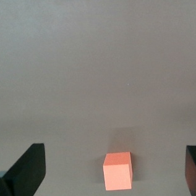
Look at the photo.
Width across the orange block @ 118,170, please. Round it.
Somewhere near 0.07 meters.

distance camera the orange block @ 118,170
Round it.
0.55 meters or so.

